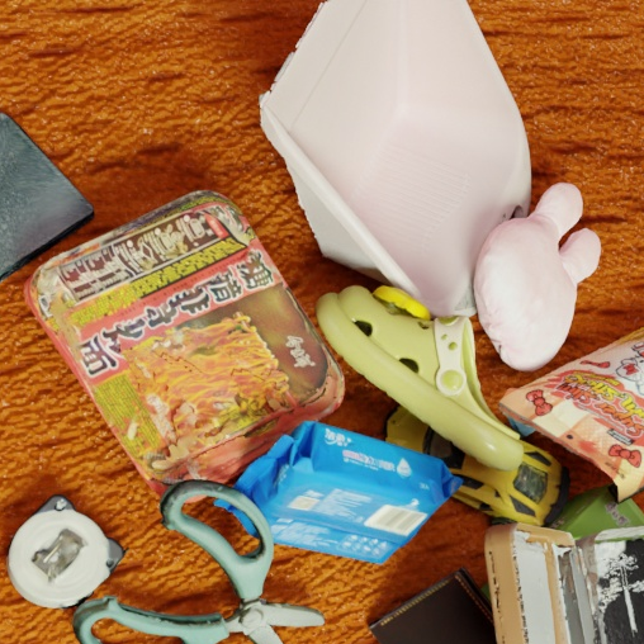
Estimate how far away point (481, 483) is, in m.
0.888
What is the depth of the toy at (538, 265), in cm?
94.9
